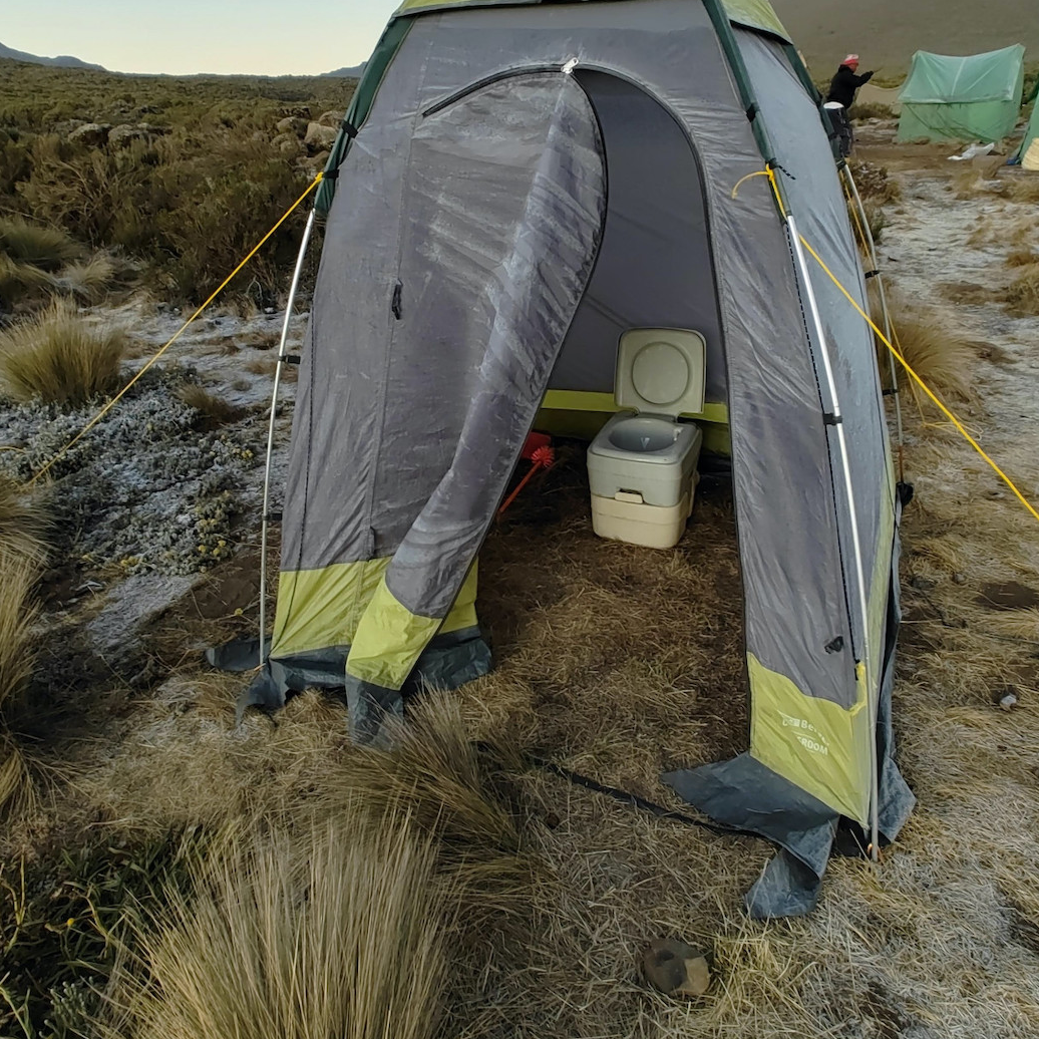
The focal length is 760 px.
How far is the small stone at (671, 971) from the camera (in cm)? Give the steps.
Opposite edges: (641, 969), (709, 969)
Real size ≈ 15.7 cm
Size in the image = 709 - 641 = 68 px
Depth = focal length × real size / size in the image = 760 × 15.7 / 68 = 175.5 cm
